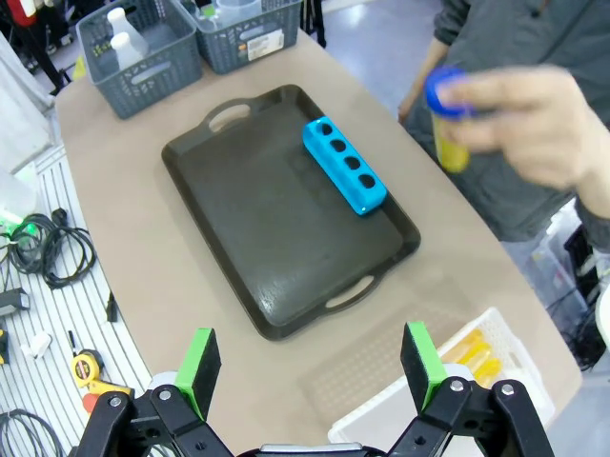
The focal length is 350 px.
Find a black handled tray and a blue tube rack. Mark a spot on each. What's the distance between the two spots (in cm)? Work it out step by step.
Black handled tray: at (258, 239), depth ≈ 53.6 cm
Blue tube rack: at (345, 165), depth ≈ 53.9 cm
Gap across the image ≈ 18.0 cm
Depth gap = 53.9 − 53.6 = 0.3 cm
Distance = √(gap across the image² + depth gap²) = √(18.0² + 0.3²) = 18.0 cm
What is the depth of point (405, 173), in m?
0.587
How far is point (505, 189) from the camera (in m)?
0.541
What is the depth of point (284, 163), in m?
0.584
